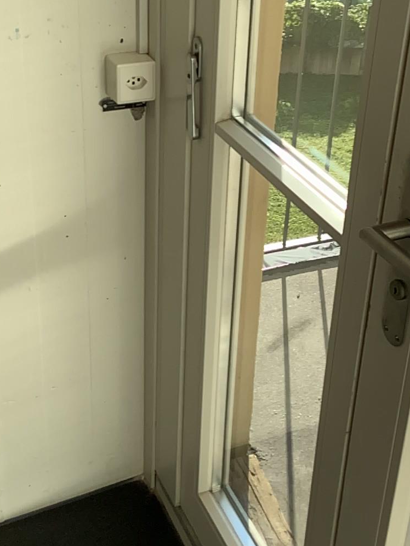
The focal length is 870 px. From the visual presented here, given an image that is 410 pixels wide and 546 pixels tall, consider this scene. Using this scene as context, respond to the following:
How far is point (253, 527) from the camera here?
166 centimetres

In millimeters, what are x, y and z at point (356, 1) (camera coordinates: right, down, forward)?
(285, -512, 1608)

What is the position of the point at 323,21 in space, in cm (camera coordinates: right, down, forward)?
(22, -47, 161)

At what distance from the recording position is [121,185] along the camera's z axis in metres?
1.60

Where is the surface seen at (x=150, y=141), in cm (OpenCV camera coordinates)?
(-10, -23, 152)

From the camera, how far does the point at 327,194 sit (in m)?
1.18

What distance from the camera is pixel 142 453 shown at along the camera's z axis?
6.39ft

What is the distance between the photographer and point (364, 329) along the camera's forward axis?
3.40 feet

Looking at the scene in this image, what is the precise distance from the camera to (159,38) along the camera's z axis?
1404 mm

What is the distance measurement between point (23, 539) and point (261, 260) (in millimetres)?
758

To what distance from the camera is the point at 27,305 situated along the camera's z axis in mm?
1649

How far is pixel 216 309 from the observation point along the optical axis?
1526mm

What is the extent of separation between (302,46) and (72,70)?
1.48 ft

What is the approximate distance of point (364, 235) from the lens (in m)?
0.99

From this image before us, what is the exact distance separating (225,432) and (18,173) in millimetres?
673
